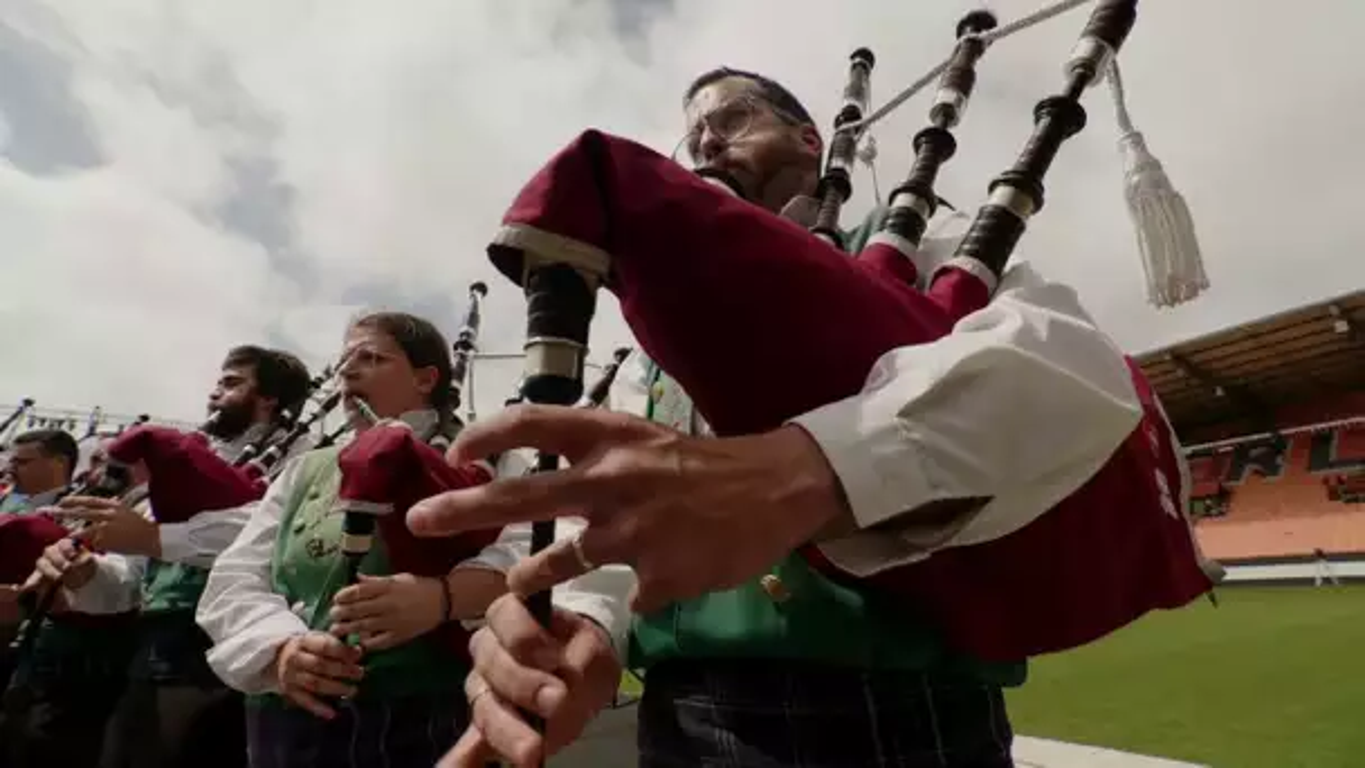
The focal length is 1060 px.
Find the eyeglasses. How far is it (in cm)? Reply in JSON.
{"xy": [728, 124], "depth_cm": 135.4}
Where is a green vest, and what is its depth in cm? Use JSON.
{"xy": [795, 600], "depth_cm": 98.3}
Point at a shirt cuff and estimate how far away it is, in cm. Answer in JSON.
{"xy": [869, 459], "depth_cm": 68.4}
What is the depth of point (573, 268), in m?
0.737
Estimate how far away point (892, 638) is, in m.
0.962
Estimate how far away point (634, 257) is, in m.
0.772
